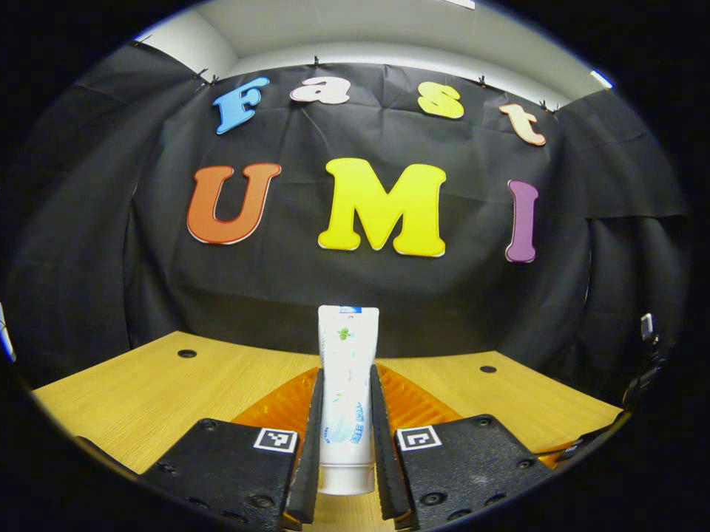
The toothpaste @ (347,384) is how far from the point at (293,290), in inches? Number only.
20
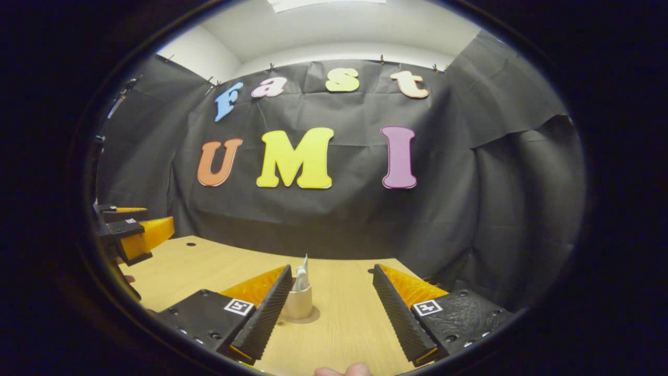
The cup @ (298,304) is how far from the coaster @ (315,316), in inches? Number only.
3
